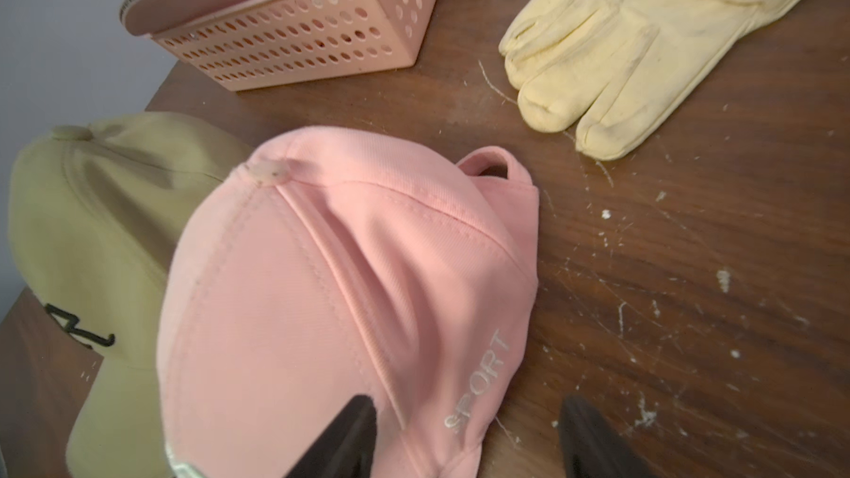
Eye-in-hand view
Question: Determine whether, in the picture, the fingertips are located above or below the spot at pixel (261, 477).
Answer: above

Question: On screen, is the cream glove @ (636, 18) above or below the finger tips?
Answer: above

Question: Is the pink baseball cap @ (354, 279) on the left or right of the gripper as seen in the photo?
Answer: left

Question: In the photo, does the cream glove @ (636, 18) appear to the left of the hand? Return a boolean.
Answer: false

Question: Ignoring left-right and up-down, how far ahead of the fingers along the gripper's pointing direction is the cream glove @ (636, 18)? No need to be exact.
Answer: 17 centimetres

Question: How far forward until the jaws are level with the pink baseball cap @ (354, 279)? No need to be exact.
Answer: 3 centimetres

